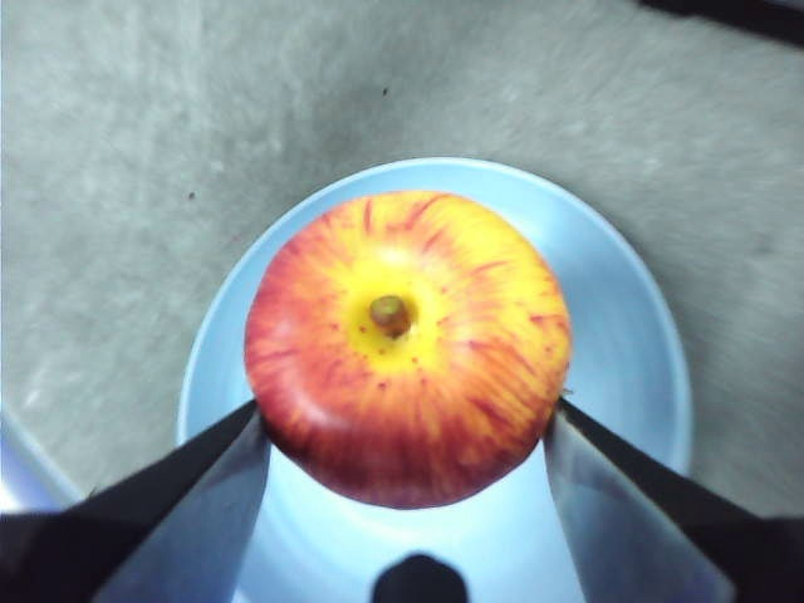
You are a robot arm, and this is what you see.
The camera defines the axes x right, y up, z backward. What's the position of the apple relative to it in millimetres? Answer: (-1, -8, -105)
